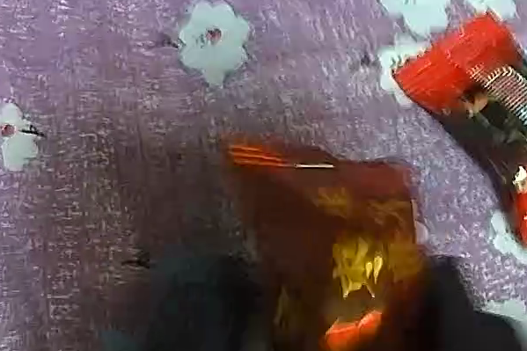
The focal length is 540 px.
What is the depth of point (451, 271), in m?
0.107
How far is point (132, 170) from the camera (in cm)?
13.6
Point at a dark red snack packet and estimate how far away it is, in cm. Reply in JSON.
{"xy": [333, 227], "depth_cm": 9.5}
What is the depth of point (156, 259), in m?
0.128
